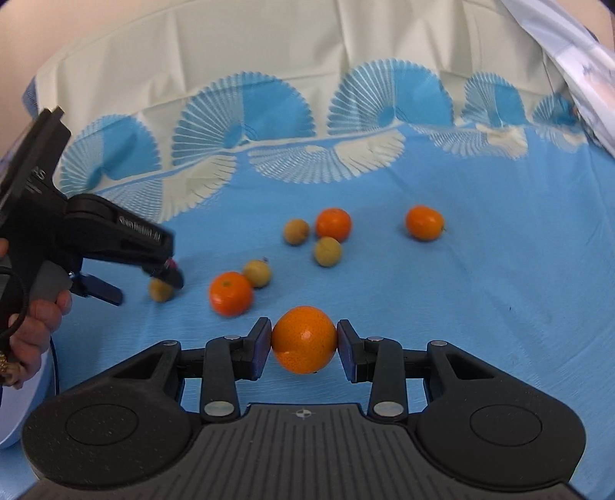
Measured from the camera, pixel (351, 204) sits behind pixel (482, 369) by 25.3cm.
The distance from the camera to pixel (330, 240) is 25.2cm.
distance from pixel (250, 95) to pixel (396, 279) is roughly 41.0cm
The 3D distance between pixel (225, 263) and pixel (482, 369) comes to 25.2cm.
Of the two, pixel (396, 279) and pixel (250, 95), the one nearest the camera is pixel (396, 279).
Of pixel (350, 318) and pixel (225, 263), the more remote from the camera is pixel (225, 263).
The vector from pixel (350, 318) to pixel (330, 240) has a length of 7.5cm.
